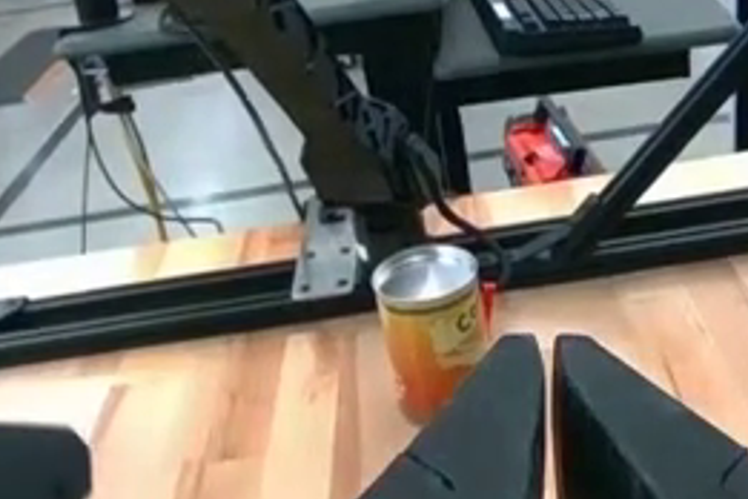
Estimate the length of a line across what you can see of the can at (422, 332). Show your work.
Real span ≈ 6.5 cm
Opposite edges: (384, 341), (485, 319)
Apparent span = √((485 - 384)² + (341 - 319)²) = 103 px
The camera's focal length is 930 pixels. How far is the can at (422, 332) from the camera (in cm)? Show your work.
Depth = focal length × real span / apparent span = 930 × 6.5 / 103 = 58.7 cm
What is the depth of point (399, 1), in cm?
103.9
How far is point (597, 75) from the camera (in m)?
1.076
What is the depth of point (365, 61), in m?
1.062
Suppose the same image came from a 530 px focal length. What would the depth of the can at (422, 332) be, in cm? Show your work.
Depth = focal length × real span / apparent span = 530 × 6.5 / 103 = 33.4 cm
